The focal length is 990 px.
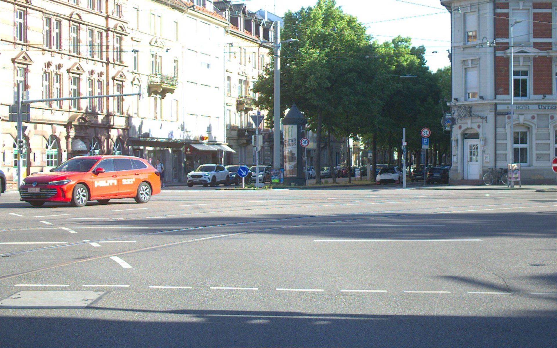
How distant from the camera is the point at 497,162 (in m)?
57.6

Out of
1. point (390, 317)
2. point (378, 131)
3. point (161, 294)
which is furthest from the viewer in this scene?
point (378, 131)

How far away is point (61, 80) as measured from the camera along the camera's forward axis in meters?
65.9

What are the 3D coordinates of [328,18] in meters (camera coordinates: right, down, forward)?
(3.57, -10.31, 68.15)

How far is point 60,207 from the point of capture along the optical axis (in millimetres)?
27456

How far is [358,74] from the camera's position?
224ft

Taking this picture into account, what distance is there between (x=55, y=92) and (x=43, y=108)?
2.41 meters

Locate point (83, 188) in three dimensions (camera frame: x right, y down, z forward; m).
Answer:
(-5.42, 0.50, 27.82)

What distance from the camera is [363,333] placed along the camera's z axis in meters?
8.37

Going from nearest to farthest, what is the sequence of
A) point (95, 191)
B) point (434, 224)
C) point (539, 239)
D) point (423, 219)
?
point (539, 239) < point (434, 224) < point (423, 219) < point (95, 191)

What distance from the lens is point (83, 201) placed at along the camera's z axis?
30.5 metres

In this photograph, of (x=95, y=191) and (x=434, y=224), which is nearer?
(x=434, y=224)

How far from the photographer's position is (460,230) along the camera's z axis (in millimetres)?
19167

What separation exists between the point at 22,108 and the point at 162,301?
5098cm

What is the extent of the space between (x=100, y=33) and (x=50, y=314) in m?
64.6

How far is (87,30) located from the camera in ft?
228

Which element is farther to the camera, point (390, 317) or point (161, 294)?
point (161, 294)

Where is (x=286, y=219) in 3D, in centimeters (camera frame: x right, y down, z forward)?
(22, 111, 2231)

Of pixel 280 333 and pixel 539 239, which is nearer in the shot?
pixel 280 333

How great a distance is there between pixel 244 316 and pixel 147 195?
2125 cm

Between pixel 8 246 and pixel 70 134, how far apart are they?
52.1m

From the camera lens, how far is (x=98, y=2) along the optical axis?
7092 cm

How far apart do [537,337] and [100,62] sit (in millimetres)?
65181
